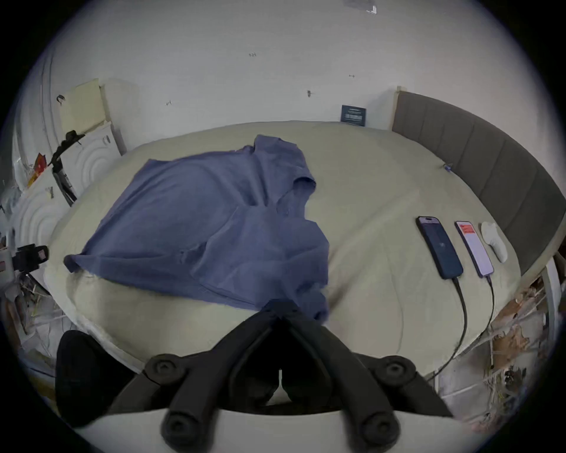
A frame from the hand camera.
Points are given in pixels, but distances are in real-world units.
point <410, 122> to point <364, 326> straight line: 104.8 centimeters
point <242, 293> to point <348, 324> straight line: 13.8 centimeters
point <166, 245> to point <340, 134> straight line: 76.9 centimeters
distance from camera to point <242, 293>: 19.1 centimeters
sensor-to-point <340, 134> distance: 65.9 centimeters
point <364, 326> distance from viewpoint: 17.1 centimeters
